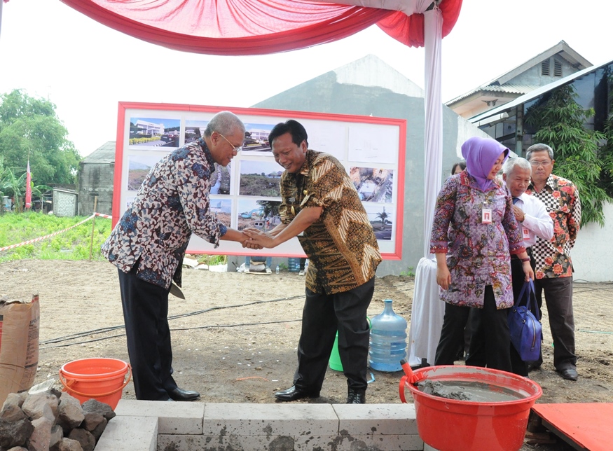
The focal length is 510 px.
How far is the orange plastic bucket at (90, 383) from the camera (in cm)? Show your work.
Endpoints: (59, 379), (131, 379)
Physical size ≈ 36.0 cm
Size in pixels = 131 - 59 = 72 px
Distance = focal length × physical size / size in pixels = 510 × 36.0 / 72 = 255.0 cm
